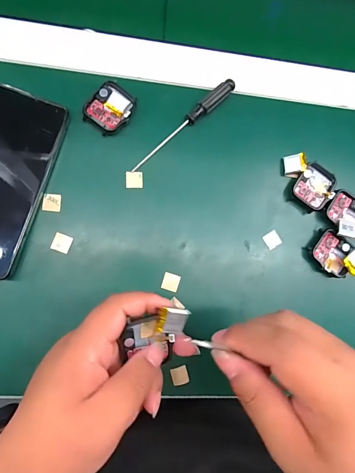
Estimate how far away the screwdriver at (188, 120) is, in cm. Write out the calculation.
Edges: (133, 172), (233, 81)
Real span parallel to the image plane ≈ 13.0 cm
Span in the image = sqrt((233 - 133)^2 + (172 - 81)^2) = 135 px
Focal length ≈ 320 px
Distance = focal length * real span / span in the image = 320 * 13.0 / 135 = 30.8 cm
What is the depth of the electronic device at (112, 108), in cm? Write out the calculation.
Edges: (124, 89), (94, 125)
Real span parallel to the image plane ≈ 4.4 cm
Span in the image = sqrt((124 - 94)^2 + (125 - 89)^2) = 47 px
Distance = focal length * real span / span in the image = 320 * 4.4 / 47 = 30.0 cm
